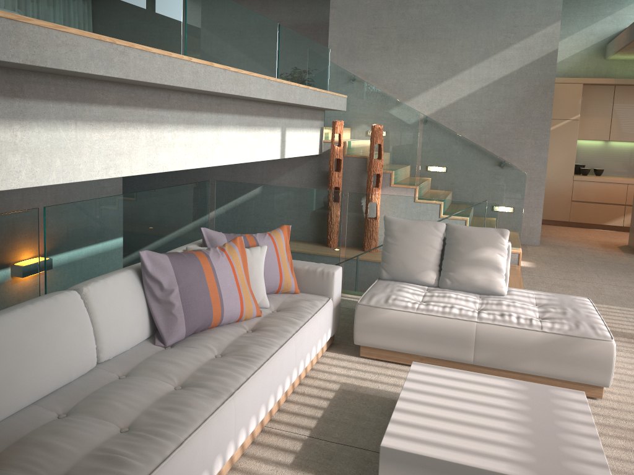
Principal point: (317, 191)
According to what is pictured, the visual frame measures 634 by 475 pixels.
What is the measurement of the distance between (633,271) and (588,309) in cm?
342

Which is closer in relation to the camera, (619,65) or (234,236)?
(234,236)

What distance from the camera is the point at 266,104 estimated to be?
17.7ft

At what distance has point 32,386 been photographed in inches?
87.0

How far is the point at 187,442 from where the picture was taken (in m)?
2.03

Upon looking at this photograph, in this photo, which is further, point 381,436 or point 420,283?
point 420,283

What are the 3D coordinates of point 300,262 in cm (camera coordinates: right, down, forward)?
(-12, 52, 397)

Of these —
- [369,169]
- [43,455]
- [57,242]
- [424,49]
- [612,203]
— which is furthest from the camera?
[612,203]

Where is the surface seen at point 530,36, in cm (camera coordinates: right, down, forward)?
(297, -215, 759)

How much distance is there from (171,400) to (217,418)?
0.68 ft

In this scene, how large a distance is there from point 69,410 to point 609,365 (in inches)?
114

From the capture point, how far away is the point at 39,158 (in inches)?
110

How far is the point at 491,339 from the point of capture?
342 centimetres

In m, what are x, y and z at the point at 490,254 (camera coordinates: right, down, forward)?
(1.27, 0.46, 4.02)

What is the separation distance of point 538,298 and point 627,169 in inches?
278

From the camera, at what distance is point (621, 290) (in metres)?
5.70

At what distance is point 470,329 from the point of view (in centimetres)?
346

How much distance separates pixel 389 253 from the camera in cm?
424

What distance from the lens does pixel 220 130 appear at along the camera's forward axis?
14.9 feet

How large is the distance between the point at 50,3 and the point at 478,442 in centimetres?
284

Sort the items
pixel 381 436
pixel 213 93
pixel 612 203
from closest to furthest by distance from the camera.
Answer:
pixel 381 436 < pixel 213 93 < pixel 612 203

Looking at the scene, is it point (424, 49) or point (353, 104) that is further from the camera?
point (424, 49)

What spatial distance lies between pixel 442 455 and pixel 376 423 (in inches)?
28.6
